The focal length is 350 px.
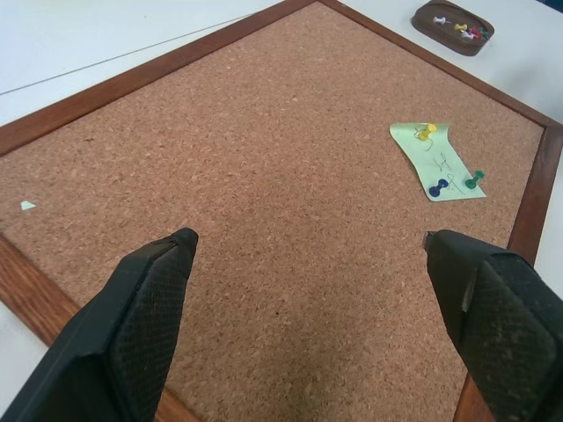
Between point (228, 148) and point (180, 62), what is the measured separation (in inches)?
3.56

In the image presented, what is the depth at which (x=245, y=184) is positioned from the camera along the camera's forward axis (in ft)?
0.680

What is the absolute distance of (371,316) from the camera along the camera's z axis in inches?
6.94

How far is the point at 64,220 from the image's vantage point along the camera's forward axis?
171 mm

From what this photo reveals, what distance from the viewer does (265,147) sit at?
22.8 centimetres

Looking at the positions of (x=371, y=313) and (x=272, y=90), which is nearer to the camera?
(x=371, y=313)

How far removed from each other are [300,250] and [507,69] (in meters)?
0.373

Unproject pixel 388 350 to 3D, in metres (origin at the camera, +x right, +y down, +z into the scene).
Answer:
(0.052, 0.067, 0.168)

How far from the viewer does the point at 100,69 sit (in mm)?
256

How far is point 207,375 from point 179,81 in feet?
0.648

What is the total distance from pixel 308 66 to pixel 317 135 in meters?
0.085

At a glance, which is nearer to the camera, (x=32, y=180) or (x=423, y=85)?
(x=32, y=180)

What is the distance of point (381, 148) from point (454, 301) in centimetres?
18.5

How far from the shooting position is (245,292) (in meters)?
0.170

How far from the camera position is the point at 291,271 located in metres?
0.181

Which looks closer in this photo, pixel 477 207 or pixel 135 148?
pixel 135 148

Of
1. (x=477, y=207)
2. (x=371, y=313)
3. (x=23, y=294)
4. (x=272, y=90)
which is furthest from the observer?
(x=272, y=90)

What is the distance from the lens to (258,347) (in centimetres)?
15.7

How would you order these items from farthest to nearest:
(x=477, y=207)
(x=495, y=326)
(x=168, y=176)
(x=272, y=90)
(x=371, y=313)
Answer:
(x=272, y=90) → (x=477, y=207) → (x=168, y=176) → (x=371, y=313) → (x=495, y=326)

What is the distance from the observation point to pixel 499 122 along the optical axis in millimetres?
309

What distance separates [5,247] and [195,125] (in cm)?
12.3

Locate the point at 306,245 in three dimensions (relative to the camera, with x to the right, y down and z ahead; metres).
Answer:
(0.013, 0.018, 0.192)

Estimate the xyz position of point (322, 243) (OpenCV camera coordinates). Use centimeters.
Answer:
(2.2, 1.8, 19.5)
